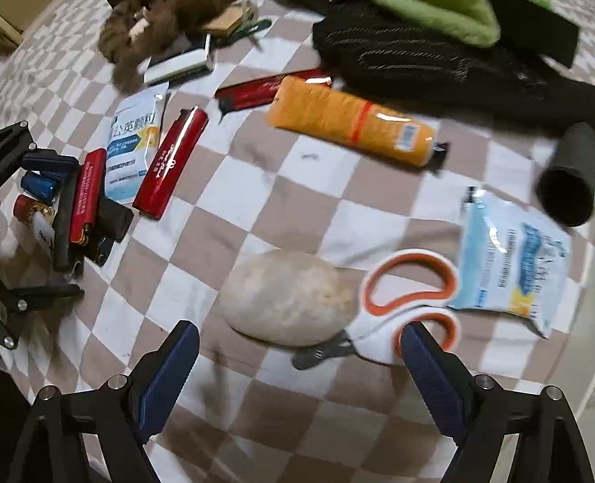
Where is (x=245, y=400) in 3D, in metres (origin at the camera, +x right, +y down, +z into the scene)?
(-0.029, 0.087, 0.134)

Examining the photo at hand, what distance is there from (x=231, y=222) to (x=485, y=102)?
0.591ft

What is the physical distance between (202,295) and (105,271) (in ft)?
0.269

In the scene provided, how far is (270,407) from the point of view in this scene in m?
0.132

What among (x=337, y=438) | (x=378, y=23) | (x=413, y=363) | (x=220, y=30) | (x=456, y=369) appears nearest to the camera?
(x=456, y=369)

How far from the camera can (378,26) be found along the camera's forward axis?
144mm

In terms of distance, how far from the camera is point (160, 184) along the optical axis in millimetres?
163

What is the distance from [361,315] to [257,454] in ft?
0.333

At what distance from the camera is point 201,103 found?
0.180 metres

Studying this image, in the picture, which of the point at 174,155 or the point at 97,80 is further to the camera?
the point at 97,80

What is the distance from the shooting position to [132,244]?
164mm

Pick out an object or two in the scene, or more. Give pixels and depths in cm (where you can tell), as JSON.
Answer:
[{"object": "orange tube", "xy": [352, 122], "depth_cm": 14.7}, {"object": "black tube", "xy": [569, 181]}, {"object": "orange-handled scissors", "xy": [406, 299], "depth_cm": 13.3}, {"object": "black glove", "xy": [434, 65], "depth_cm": 13.1}, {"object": "pale stone", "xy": [290, 299], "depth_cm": 12.6}]

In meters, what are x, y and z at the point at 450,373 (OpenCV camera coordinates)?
(0.049, 0.042, 0.072)

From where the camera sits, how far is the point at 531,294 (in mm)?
114

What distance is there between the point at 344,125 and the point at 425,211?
0.067 meters

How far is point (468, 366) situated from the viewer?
0.410 feet

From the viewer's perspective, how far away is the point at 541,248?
11.6 cm

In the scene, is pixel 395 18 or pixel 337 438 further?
pixel 395 18
